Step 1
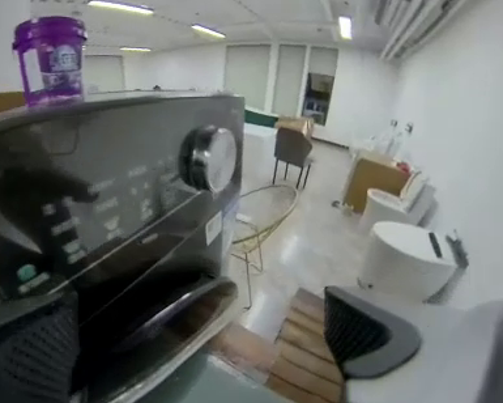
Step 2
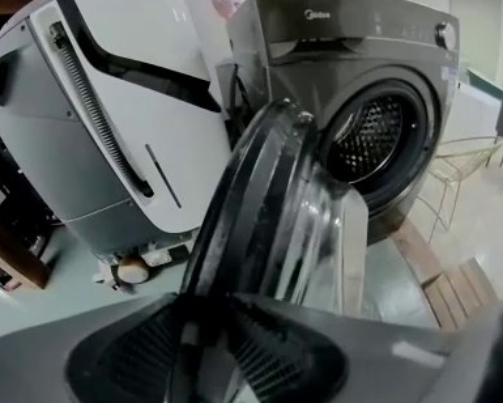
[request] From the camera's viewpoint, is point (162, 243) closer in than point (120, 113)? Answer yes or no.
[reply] no
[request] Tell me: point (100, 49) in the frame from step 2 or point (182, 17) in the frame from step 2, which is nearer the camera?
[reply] point (100, 49) in the frame from step 2
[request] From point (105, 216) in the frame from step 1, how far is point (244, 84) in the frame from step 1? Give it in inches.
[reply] 240.0 inches
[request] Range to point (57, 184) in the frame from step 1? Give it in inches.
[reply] 2.4 inches
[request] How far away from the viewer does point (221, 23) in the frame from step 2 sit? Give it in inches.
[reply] 24.3 inches
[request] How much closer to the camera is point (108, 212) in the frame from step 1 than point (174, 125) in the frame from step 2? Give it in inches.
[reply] 14.5 inches
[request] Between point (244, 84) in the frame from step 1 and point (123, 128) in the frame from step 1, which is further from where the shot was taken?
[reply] point (244, 84) in the frame from step 1
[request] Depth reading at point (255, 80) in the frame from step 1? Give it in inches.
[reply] 198.5 inches
